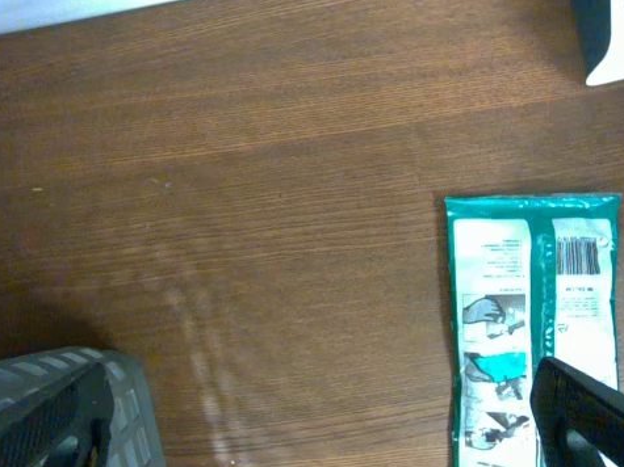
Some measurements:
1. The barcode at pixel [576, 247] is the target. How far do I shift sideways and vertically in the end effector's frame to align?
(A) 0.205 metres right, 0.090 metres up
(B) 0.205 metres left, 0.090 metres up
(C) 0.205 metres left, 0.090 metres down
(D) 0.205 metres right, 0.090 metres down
D
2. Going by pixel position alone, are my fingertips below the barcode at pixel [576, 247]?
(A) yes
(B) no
A
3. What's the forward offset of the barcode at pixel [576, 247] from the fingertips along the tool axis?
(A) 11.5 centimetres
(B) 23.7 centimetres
B
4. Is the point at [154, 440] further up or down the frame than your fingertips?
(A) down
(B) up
A
